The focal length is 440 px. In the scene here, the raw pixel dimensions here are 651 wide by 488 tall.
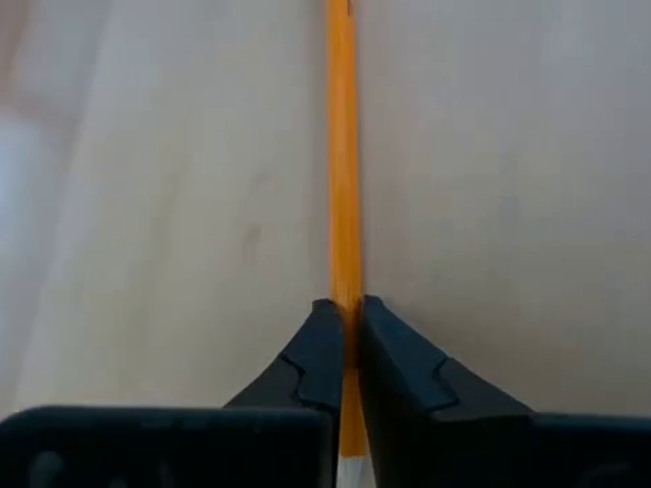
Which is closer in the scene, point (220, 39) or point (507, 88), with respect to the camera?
point (507, 88)

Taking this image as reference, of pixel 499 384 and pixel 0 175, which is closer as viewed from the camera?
pixel 499 384

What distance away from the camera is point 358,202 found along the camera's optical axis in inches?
3.95

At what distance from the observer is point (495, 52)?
95mm

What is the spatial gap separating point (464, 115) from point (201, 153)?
0.064m

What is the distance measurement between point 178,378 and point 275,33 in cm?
9.1

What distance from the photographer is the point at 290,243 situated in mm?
104

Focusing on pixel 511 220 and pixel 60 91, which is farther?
pixel 60 91

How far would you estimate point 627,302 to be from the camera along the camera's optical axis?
8.4 cm

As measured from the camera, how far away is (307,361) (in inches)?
2.86

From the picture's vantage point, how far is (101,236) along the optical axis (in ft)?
0.383

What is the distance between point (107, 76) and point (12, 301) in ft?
0.232

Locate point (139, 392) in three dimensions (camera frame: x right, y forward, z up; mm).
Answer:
(-48, 109, -38)

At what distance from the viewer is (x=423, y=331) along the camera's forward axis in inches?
3.68

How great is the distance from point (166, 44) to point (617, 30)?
0.105 meters

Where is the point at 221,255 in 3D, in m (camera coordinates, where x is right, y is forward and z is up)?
(-0.026, 0.107, -0.003)

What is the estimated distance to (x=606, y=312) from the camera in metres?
0.085
